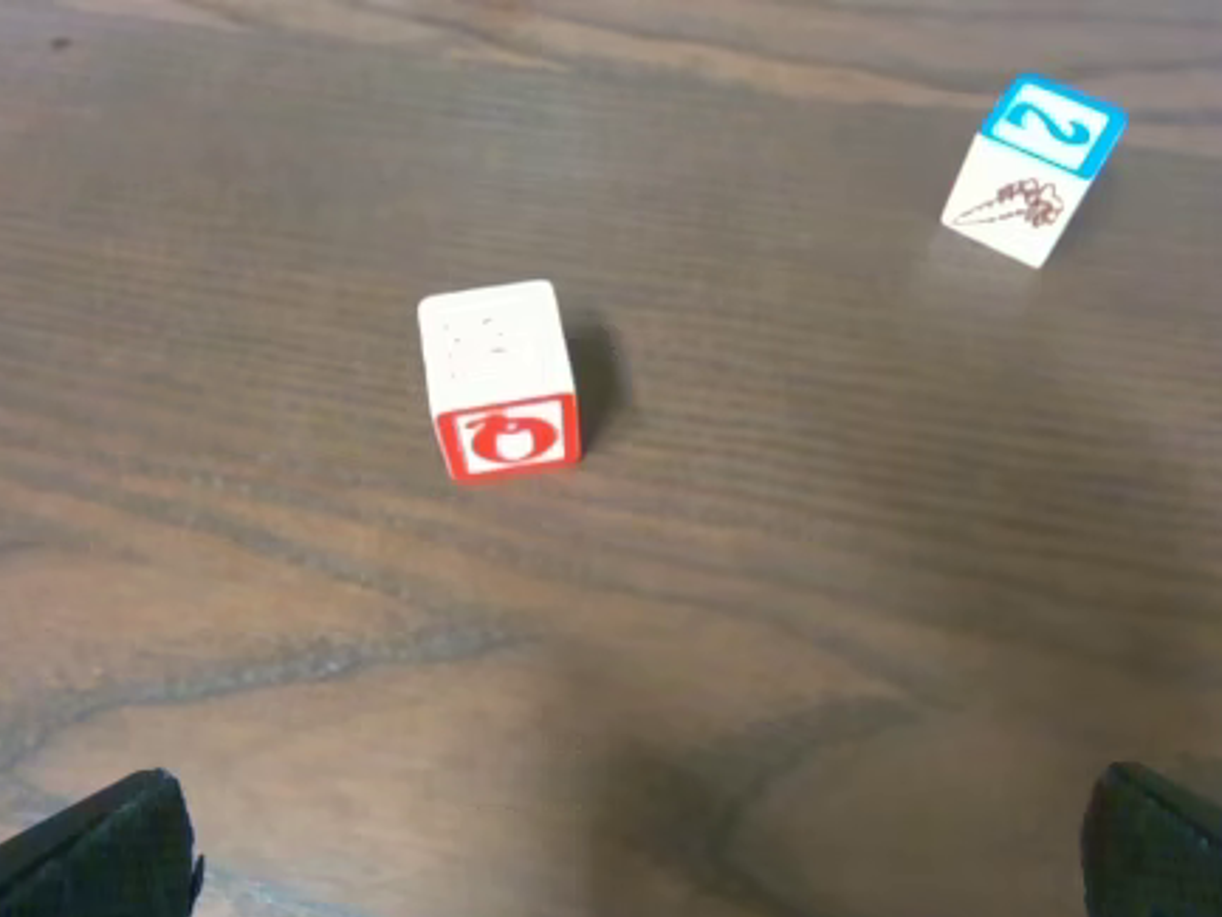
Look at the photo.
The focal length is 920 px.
### In the real world, how wide is the block at (1048,136)?
2.9 centimetres

### Estimate the distance between the camera and the block at (1048,136).
22.2 centimetres

